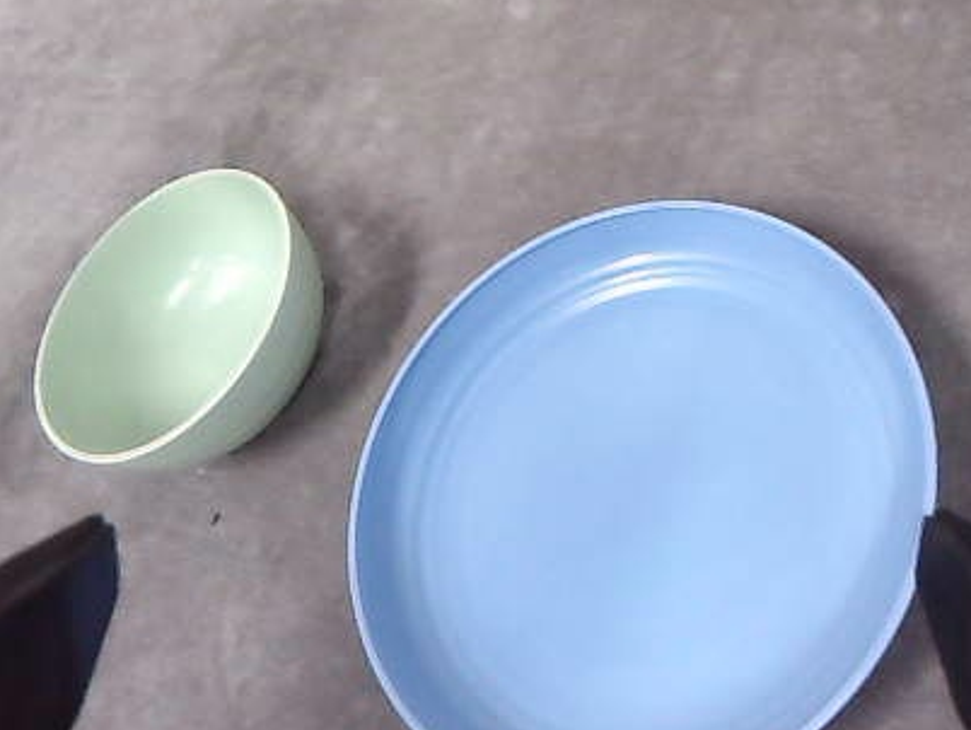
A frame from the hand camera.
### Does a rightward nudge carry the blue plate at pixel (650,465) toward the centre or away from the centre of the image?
Away from the centre

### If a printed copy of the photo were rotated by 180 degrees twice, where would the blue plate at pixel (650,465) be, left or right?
Right

